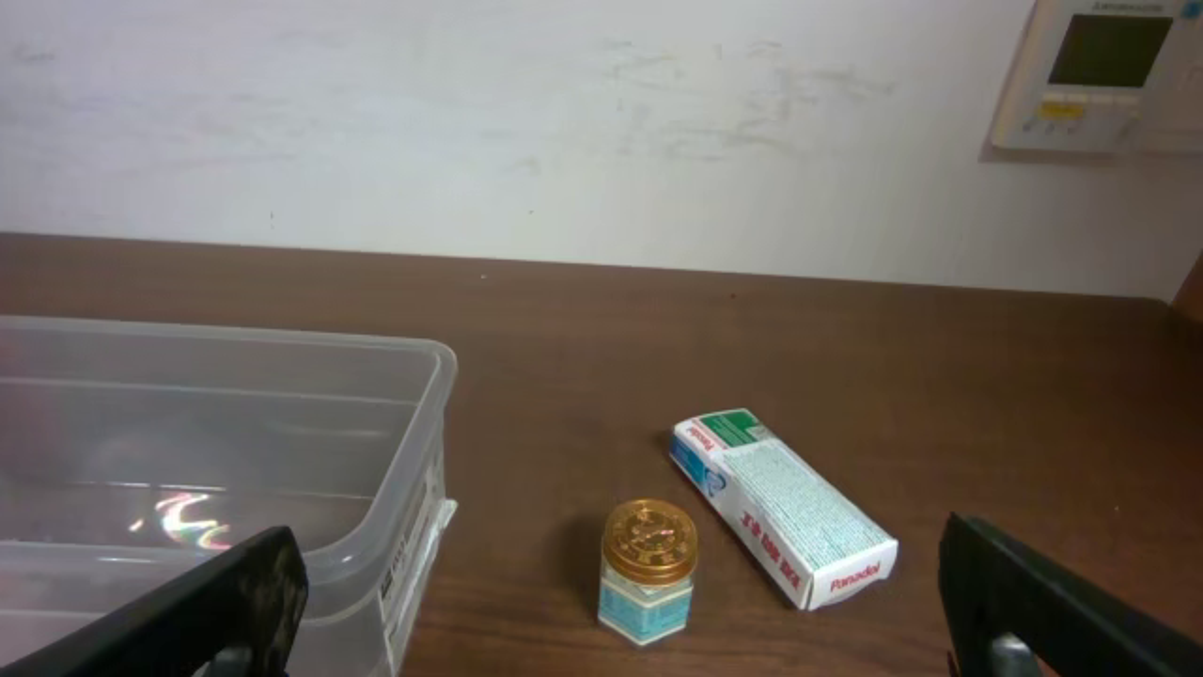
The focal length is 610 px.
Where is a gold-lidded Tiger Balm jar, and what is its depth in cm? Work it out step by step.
Pixel: (649, 538)
Opposite edges: (602, 569), (692, 574)
Size in pixels = √((692 − 602)² + (574 − 569)²) = 90 px
Real size ≈ 3.7 cm
Depth = focal length × real size ÷ size in pixels = 610 × 3.7 ÷ 90 = 25.1 cm
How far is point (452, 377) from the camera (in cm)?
26.2
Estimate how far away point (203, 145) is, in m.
0.581
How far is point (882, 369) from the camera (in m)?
0.475
